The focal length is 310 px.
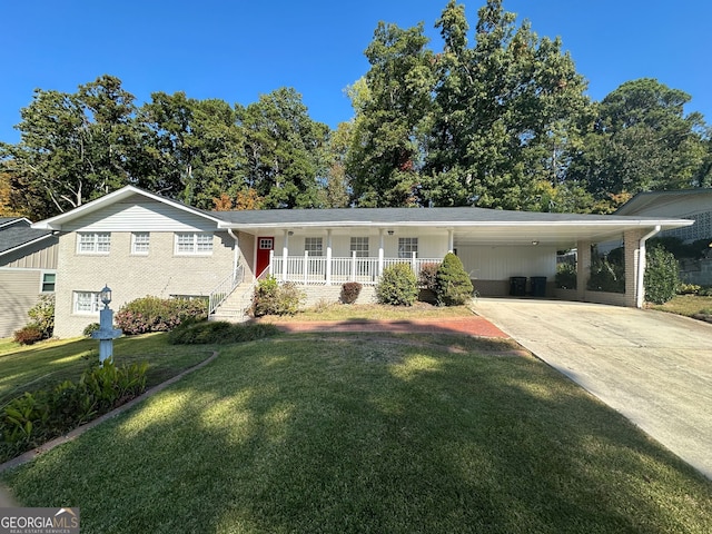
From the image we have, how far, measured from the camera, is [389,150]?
2239cm

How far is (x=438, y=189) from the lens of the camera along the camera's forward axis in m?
21.1

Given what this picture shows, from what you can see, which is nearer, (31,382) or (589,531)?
(589,531)

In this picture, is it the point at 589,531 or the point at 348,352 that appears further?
the point at 348,352

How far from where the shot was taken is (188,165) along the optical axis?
27.5 metres

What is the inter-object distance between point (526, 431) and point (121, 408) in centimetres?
446

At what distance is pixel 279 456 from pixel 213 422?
1.06m

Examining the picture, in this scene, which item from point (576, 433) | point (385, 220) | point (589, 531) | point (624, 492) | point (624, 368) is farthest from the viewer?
point (385, 220)

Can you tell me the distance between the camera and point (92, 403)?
3584 mm

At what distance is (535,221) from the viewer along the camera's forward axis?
10.5m

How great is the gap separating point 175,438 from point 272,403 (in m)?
0.98

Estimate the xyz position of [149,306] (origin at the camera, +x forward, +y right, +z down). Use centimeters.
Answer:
(1081, -724, 139)

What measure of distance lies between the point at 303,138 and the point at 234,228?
2133 centimetres

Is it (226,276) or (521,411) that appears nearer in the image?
(521,411)

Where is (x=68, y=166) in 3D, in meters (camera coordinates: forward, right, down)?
(24.02, -22.41, -7.85)

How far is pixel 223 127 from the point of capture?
2644cm

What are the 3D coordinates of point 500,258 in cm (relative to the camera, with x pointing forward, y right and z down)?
(1697, 793, -46)

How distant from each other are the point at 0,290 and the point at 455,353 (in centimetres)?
2089

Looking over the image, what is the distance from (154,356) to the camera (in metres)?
6.27

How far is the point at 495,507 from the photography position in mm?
2016

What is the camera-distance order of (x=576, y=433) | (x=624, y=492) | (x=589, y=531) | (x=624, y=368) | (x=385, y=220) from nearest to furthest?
1. (x=589, y=531)
2. (x=624, y=492)
3. (x=576, y=433)
4. (x=624, y=368)
5. (x=385, y=220)

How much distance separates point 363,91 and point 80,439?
28.9 m

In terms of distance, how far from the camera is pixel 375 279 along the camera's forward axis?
12141 millimetres
